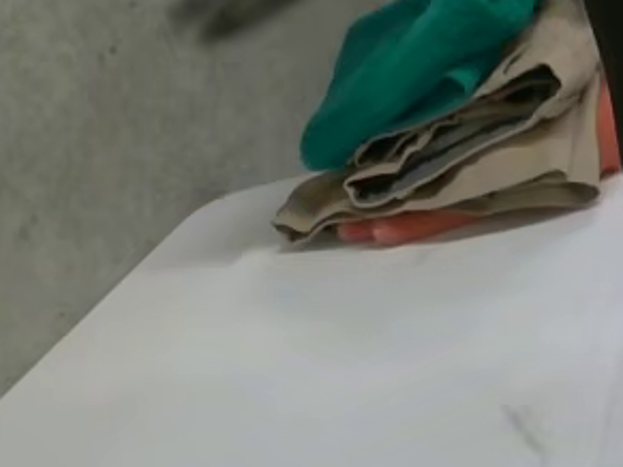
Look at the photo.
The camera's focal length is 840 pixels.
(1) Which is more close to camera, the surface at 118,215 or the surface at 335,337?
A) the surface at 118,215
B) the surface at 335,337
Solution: B
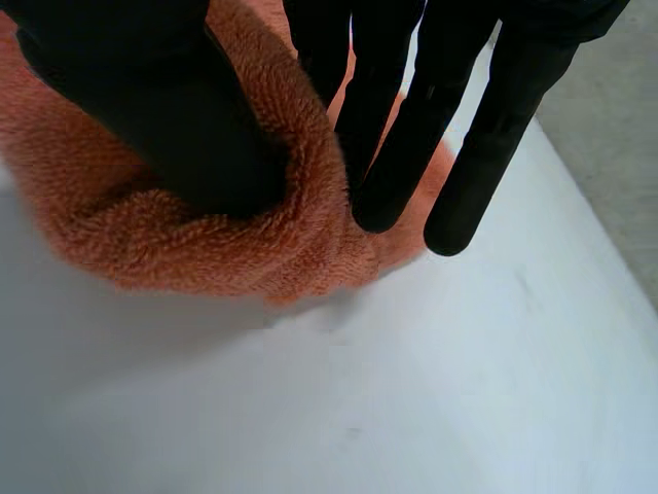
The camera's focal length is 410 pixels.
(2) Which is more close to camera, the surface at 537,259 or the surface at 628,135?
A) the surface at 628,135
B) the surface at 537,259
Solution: B
